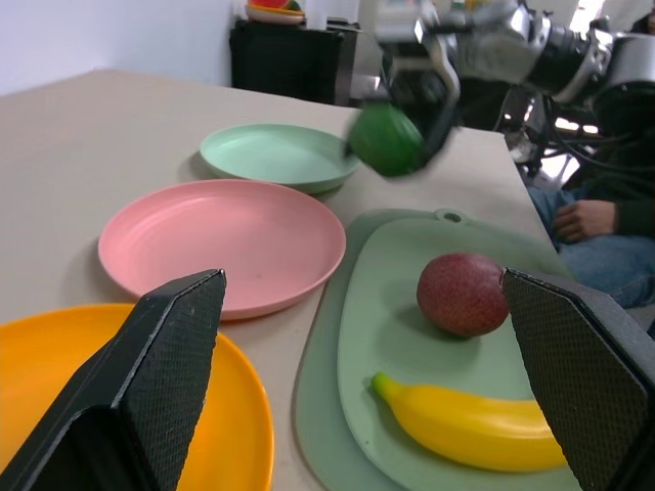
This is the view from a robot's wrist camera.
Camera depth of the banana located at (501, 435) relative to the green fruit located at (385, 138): closer.
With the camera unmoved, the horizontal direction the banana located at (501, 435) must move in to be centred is left.
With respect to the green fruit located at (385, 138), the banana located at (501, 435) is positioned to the right in the frame.
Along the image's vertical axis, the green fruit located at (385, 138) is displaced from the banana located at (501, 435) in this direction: up.
